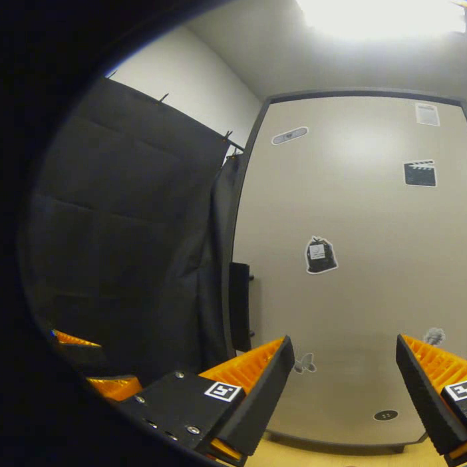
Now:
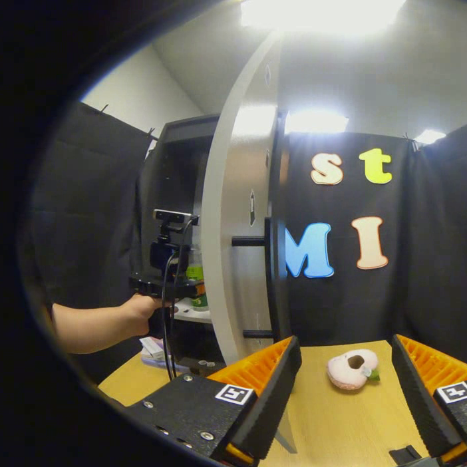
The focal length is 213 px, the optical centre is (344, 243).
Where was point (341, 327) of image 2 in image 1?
hidden
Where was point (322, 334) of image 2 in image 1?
hidden
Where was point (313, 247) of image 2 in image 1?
hidden
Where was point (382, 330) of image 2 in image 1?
out of view
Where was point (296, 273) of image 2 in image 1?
hidden
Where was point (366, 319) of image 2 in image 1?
out of view
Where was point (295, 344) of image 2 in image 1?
on the gripper
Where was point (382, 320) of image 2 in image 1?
out of view
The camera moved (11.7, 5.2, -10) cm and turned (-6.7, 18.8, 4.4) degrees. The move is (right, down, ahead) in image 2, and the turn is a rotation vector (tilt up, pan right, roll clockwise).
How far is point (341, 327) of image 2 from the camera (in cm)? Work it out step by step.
Match in image 1: hidden, so can't triangulate
Estimated depth ≈ 101.5 cm
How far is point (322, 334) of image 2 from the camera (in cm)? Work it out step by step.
Match in image 1: hidden, so can't triangulate
Estimated depth ≈ 99.3 cm
